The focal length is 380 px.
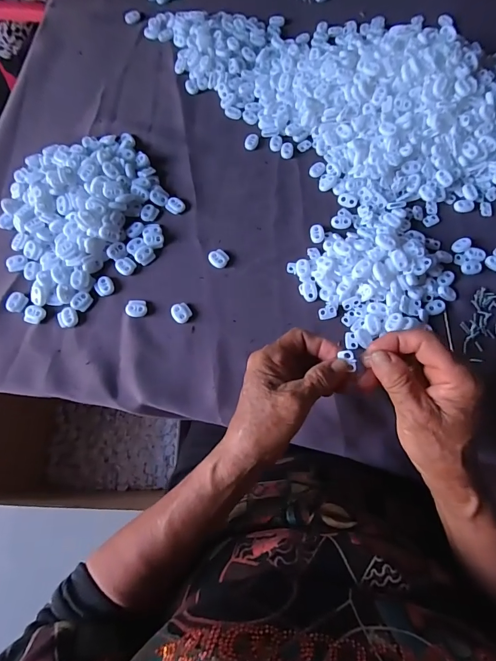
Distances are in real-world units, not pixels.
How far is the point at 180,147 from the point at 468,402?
429mm

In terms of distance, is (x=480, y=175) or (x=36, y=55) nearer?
(x=480, y=175)

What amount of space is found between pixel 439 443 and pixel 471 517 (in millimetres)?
65

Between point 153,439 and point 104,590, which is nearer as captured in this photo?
point 104,590

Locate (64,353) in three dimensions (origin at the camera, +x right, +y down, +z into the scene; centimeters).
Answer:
(-19.1, 2.4, 39.3)

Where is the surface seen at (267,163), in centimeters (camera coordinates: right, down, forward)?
(2.5, -20.9, 46.9)

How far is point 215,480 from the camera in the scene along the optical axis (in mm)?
272

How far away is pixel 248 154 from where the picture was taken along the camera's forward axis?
474mm

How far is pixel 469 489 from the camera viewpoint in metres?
0.262

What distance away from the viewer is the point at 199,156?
47.2cm

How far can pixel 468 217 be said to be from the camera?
17.52 inches

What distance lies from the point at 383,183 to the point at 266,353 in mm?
286

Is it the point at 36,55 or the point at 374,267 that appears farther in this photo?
the point at 36,55

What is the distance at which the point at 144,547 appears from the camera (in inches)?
10.83

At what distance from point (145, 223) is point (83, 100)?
221 mm

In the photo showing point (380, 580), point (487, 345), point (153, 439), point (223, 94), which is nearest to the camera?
point (380, 580)

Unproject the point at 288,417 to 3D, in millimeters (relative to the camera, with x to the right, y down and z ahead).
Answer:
(28, 61, 263)

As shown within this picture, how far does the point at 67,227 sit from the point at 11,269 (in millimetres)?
76

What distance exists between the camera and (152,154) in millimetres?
472

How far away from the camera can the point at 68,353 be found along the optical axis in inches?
15.49

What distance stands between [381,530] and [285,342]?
0.578 feet

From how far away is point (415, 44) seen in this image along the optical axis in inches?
17.83

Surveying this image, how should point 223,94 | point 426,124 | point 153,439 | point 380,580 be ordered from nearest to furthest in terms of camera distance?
point 380,580
point 426,124
point 223,94
point 153,439
